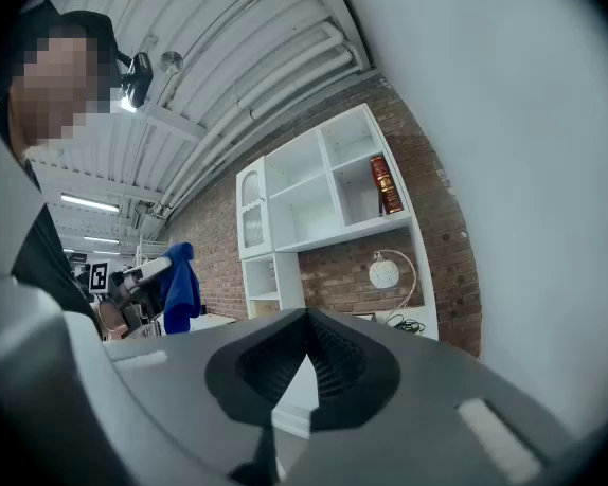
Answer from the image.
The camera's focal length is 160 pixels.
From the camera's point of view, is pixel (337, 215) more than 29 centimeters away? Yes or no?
yes
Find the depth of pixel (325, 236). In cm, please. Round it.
73 centimeters
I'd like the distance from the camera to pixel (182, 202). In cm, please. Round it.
257 centimeters
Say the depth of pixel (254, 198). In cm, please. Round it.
100 centimeters
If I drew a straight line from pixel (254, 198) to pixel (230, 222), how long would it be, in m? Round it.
0.82 meters
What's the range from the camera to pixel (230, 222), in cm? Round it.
165 centimeters
